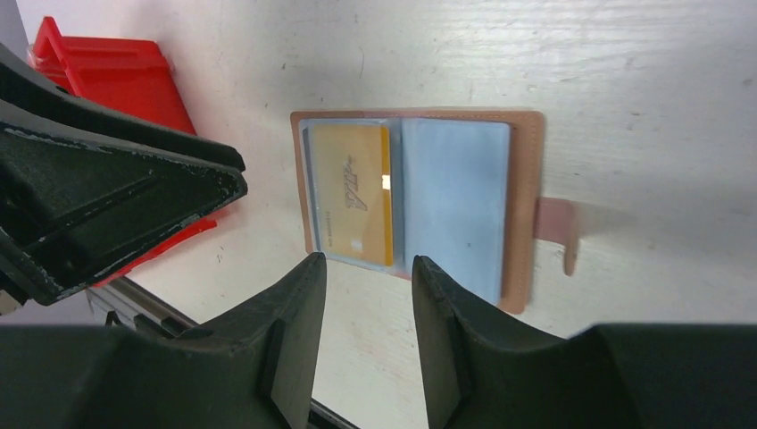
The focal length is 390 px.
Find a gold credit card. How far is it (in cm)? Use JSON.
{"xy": [348, 147], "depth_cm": 23.3}
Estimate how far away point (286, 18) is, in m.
0.245
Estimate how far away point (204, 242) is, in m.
0.390
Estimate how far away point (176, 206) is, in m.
0.165
